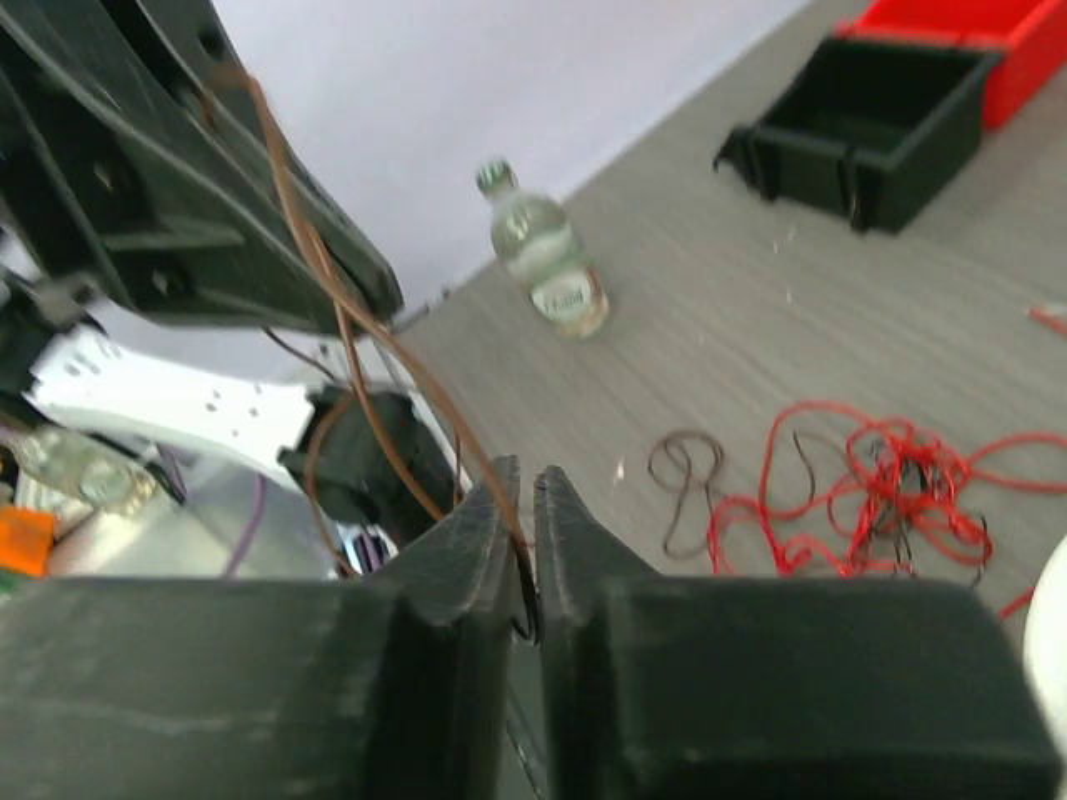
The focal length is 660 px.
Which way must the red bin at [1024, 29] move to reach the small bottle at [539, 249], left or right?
left
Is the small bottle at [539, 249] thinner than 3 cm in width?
no
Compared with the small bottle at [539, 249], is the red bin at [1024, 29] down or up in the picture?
up
